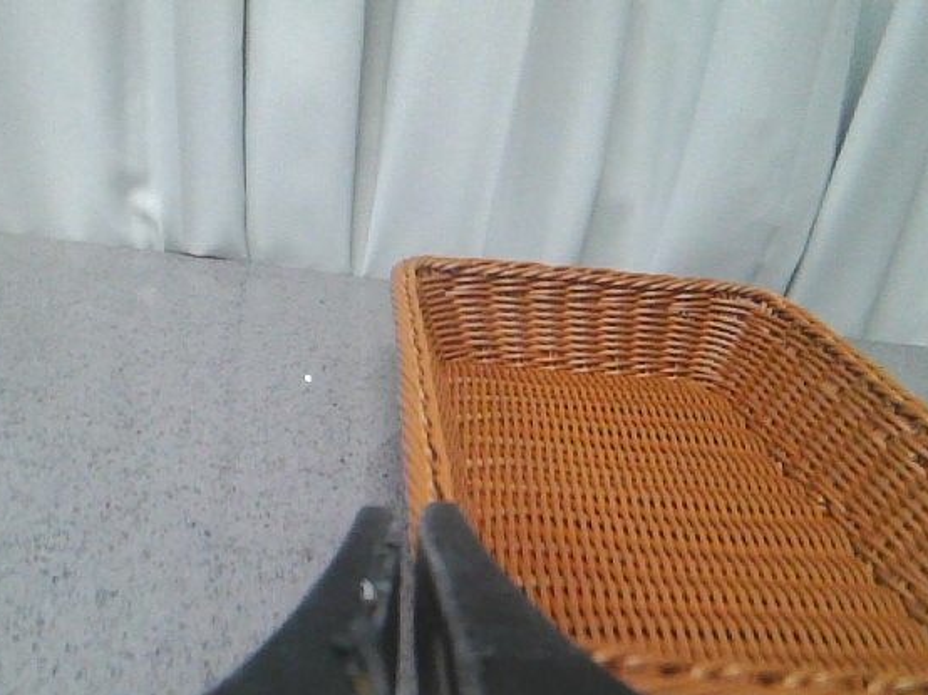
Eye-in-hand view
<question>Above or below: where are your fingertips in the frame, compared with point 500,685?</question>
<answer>Above</answer>
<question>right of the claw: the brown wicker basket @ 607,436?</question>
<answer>Yep</answer>
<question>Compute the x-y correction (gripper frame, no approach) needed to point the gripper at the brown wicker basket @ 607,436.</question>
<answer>Right: 10.8 cm, then down: 11.0 cm</answer>
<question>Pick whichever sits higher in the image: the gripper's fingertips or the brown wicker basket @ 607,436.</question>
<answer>The brown wicker basket @ 607,436</answer>
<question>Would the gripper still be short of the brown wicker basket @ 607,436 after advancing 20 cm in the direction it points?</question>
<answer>Yep</answer>
